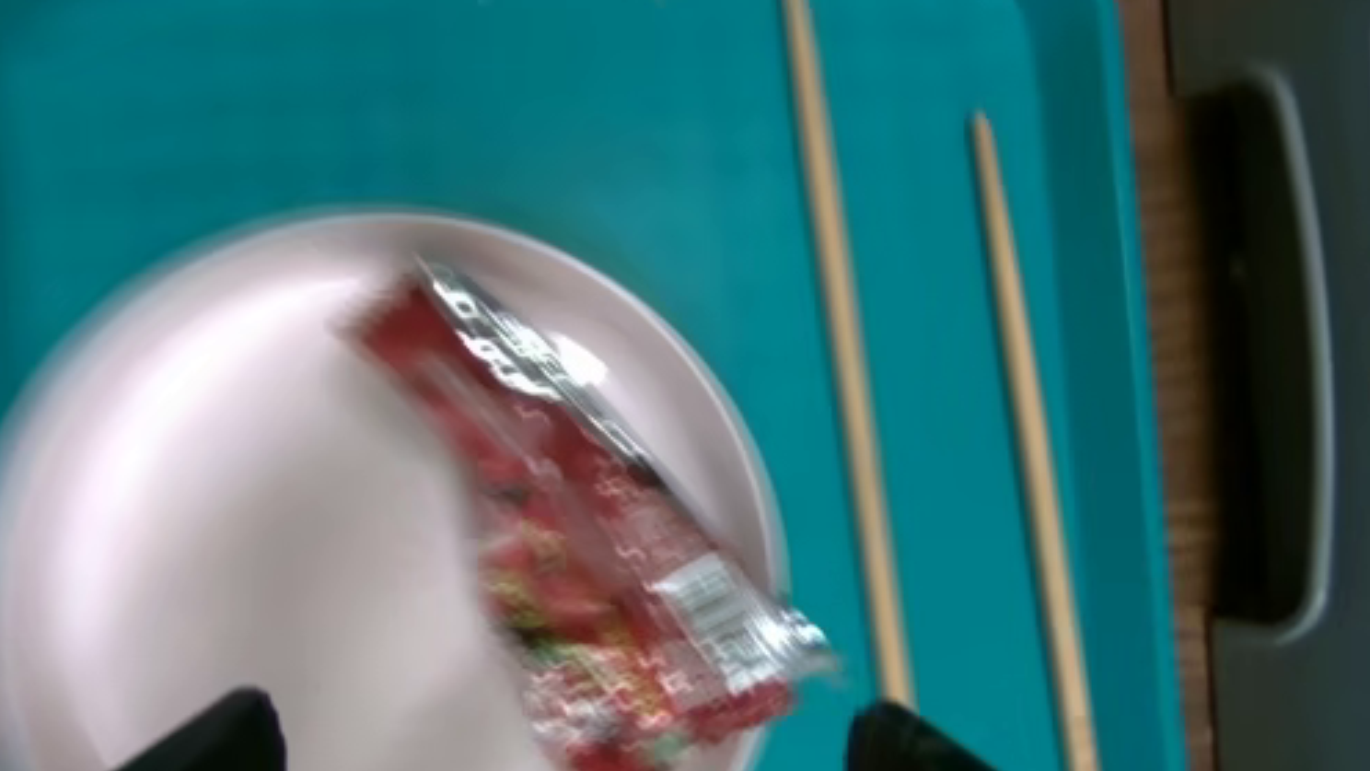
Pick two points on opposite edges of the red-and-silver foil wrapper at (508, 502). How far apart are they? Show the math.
Physical size ~ 12.7 cm
Opposite edges: (366, 350), (725, 736)
Size in pixels = sqrt((725 - 366)**2 + (736 - 350)**2) = 527 px
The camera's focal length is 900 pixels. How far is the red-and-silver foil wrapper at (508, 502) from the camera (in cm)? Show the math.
Distance from the camera = focal length * physical size / size in pixels = 900 * 12.7 / 527 = 21.7 cm
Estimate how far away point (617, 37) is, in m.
0.240
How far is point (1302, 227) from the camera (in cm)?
22.6
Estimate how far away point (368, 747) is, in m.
0.230
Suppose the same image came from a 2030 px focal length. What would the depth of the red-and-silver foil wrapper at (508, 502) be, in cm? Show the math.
Distance from the camera = focal length * physical size / size in pixels = 2030 * 12.7 / 527 = 48.9 cm
